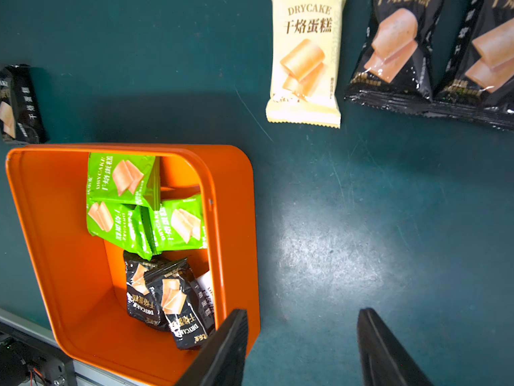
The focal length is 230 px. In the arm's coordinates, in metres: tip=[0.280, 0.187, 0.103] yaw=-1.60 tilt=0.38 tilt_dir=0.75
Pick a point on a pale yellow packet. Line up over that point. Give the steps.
Pale yellow packet: at (304, 63)
Spot straight below the gripper: (324, 242)
Error right in the image: about -0.016 m
Error up in the image: about 0.122 m
Image right, in the arm's axes = (cos(yaw), sin(yaw)) = (cos(-1.60), sin(-1.60)) = (-0.029, -1.000)
Image up, in the arm's axes = (-sin(yaw), cos(yaw)) = (1.000, -0.029)
Move = error right * image right + error up * image up = -0.016 * (-0.029, -1.000) + 0.122 * (1.000, -0.029) = (0.122, 0.012) m
Goal = tip + move = (0.280, 0.187) + (0.122, 0.012) = (0.402, 0.199) m
Distance to move = sqrt(0.122^2 + 0.012^2) = 0.123 m
Already lined up (within 0.02 m)? 0.123 >= 0.02, so no
